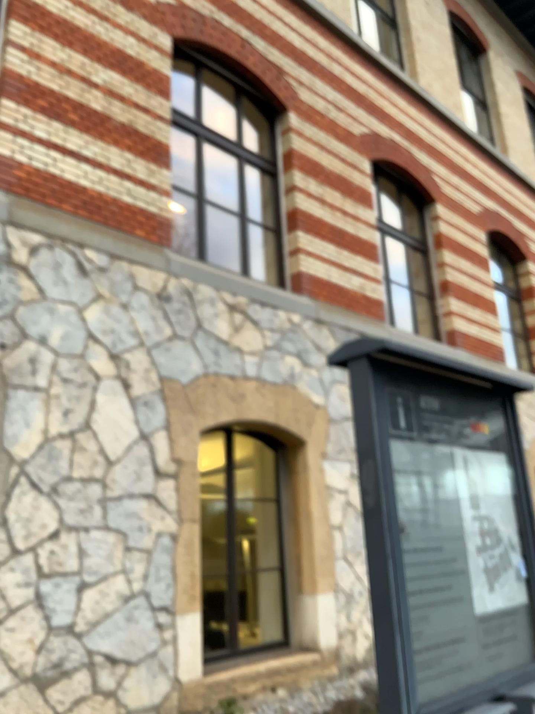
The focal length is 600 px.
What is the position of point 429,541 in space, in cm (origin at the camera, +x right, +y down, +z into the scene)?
(55, 64, 204)

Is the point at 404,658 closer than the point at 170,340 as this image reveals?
Yes

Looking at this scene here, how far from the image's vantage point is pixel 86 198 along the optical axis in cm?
486

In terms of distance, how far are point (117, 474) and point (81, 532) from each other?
0.48m

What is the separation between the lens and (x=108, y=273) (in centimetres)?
470

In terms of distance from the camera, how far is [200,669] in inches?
176

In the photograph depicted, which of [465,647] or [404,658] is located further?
[465,647]

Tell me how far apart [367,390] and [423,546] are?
21.7 inches

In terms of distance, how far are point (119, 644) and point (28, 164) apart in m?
3.53

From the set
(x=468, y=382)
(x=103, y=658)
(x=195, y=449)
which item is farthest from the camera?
(x=195, y=449)

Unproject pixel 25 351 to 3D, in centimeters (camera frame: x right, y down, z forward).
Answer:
(-162, 1, 406)

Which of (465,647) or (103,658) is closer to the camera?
(465,647)

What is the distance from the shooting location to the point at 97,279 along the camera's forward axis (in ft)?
15.1

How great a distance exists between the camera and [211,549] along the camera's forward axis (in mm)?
4840

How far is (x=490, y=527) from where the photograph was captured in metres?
2.34

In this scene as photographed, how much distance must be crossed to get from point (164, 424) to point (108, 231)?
160cm

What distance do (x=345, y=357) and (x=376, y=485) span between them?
0.42 meters

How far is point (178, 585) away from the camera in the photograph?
4.45 m

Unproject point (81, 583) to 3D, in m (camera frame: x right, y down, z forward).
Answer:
(-1.22, 1.53, 3.96)

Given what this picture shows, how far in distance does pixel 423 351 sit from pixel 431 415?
25cm

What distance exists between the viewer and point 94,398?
4.34 meters

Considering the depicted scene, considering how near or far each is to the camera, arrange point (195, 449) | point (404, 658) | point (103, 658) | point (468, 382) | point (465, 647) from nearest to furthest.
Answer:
point (404, 658) → point (465, 647) → point (468, 382) → point (103, 658) → point (195, 449)

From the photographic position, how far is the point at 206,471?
4902mm
